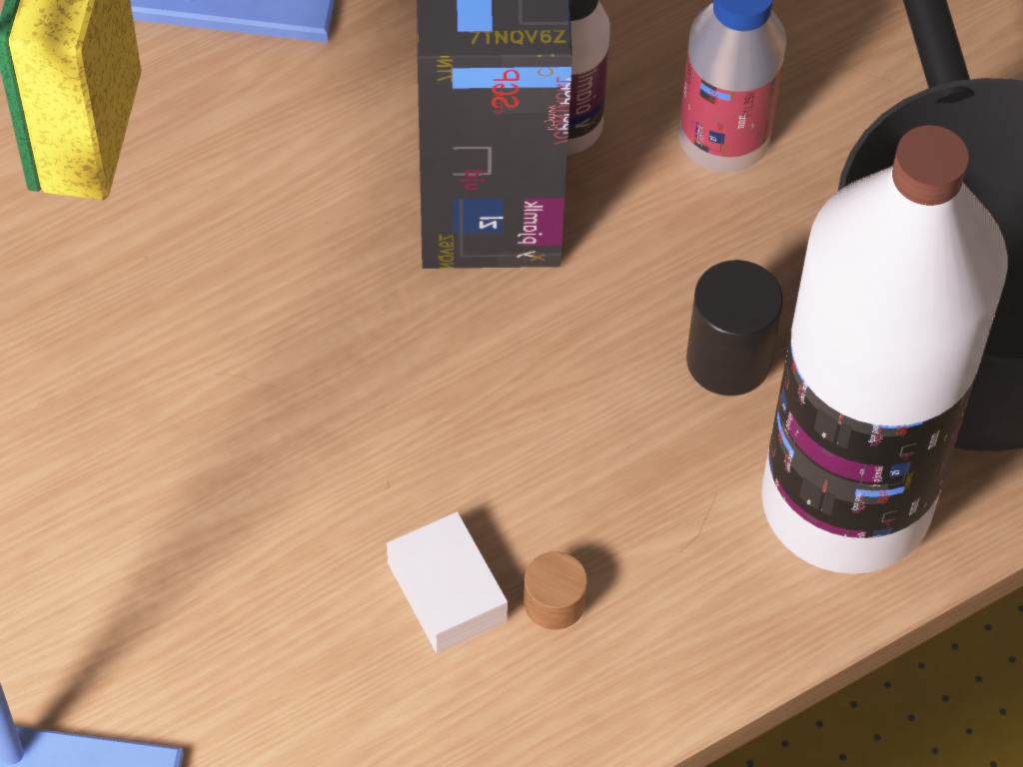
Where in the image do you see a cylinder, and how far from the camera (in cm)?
[554,590], 144.4 cm

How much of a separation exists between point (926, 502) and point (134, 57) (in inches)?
17.39

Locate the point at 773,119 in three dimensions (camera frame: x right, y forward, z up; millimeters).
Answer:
(141, 1584, 142)

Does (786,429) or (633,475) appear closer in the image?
(786,429)

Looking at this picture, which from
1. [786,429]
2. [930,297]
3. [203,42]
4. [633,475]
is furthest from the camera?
[203,42]

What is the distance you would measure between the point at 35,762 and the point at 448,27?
40.4 centimetres

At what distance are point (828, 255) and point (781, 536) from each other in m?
0.240

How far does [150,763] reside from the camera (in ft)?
4.630

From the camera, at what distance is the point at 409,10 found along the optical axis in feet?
5.407

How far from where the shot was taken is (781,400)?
1.408 meters

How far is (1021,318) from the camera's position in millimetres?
1550

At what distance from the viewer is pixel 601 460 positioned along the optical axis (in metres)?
1.509

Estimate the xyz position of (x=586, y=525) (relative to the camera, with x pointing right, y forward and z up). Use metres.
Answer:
(0.038, 1.491, -0.072)

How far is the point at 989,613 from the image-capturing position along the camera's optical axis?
232.4cm

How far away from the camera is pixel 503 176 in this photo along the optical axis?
4.882 ft

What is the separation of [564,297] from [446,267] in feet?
0.214

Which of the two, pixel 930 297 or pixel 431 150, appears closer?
pixel 930 297

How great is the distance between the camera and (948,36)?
152.2cm
